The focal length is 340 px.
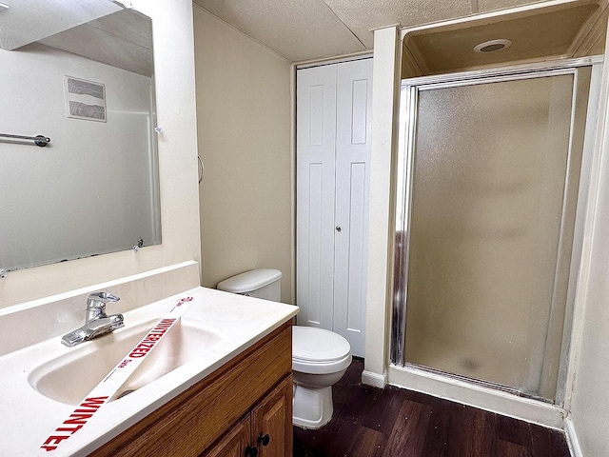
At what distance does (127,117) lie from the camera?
1180mm

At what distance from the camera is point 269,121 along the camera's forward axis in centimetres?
228

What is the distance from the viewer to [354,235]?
2414 millimetres

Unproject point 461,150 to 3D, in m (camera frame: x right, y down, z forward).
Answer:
(0.88, -0.44, 1.93)

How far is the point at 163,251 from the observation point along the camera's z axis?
1.31 metres

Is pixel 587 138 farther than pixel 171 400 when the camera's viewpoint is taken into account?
Yes

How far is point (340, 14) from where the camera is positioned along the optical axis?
5.67ft

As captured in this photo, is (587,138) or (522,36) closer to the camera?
(587,138)

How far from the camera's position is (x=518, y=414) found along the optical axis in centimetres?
187

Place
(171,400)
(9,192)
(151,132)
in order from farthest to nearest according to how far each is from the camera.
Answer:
(151,132)
(9,192)
(171,400)

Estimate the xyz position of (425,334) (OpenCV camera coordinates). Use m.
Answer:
(0.75, 0.66, 2.13)

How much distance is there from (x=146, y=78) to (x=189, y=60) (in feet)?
0.77

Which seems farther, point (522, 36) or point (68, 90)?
point (522, 36)

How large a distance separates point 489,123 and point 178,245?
1.70 meters

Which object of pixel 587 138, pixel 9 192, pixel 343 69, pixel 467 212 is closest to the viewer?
pixel 9 192

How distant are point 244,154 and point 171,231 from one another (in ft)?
2.86

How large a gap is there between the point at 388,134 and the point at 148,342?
158 cm

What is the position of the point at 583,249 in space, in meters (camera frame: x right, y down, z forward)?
(1.35, 0.10, 1.66)

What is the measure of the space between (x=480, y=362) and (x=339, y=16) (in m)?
2.06

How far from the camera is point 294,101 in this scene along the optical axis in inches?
98.1

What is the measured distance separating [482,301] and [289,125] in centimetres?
171

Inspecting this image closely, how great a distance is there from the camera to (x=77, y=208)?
3.44 feet

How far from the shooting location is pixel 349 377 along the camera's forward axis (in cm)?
227
